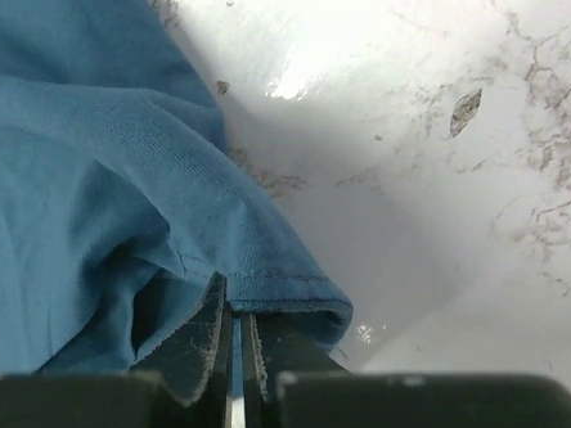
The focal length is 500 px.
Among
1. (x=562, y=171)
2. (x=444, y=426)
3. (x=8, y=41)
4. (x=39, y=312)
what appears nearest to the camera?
(x=444, y=426)

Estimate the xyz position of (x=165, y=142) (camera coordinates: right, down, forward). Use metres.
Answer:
(-0.039, -0.023, 0.160)

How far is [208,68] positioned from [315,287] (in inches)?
3.57

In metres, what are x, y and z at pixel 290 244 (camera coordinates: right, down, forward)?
(0.001, 0.009, 0.143)

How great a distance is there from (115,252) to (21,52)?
3.83 inches

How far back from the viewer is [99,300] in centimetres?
21.5

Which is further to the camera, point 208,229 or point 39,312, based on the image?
point 39,312

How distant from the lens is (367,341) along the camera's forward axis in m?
0.171

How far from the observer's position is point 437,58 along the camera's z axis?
146 mm

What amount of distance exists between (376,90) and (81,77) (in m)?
0.119

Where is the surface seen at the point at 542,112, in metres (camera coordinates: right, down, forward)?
(0.067, -0.027, 0.137)

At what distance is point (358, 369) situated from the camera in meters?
0.174

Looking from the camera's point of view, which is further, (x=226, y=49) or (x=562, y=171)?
(x=226, y=49)

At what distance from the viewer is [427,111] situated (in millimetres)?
150

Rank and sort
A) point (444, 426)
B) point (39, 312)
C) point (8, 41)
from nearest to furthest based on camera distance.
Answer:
1. point (444, 426)
2. point (8, 41)
3. point (39, 312)

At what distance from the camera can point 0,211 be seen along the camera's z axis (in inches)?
9.58

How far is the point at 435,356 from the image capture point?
0.528 feet

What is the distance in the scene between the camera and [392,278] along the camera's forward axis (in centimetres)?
16.3

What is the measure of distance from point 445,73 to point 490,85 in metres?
0.012

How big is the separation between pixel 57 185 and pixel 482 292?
0.176m

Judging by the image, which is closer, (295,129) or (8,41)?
(295,129)

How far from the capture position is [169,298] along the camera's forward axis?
20.9 centimetres
